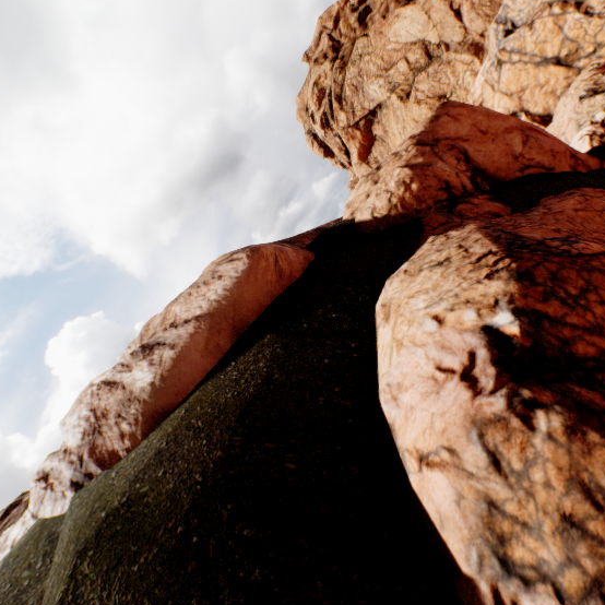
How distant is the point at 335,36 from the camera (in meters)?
39.0

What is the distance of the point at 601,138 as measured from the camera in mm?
12195

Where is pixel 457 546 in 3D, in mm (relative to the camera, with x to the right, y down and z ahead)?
(1117, 1757, 2607)

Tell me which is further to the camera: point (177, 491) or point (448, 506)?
point (177, 491)

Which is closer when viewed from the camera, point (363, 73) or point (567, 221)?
point (567, 221)

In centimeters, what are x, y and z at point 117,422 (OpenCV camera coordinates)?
(-288, 184, 557)

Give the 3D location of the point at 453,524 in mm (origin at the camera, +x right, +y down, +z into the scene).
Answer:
(1112, 1626, 2644)

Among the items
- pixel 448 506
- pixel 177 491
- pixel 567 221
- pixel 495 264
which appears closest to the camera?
pixel 448 506

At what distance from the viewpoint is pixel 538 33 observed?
19706 millimetres

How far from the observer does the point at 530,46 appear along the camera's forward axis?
20303 millimetres

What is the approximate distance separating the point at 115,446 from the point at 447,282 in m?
5.15

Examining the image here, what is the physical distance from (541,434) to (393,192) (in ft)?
19.9

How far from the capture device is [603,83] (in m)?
13.7

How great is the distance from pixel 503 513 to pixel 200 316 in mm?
5268

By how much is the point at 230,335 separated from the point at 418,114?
3354cm

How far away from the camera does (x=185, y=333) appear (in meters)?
6.27

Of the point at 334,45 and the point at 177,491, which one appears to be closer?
the point at 177,491

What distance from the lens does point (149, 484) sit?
416 cm

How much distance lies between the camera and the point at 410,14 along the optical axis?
31122mm

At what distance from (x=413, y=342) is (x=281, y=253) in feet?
13.7

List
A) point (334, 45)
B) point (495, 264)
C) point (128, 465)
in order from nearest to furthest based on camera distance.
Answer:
point (495, 264) → point (128, 465) → point (334, 45)

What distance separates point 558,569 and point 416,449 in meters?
1.12

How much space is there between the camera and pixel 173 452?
14.5 feet
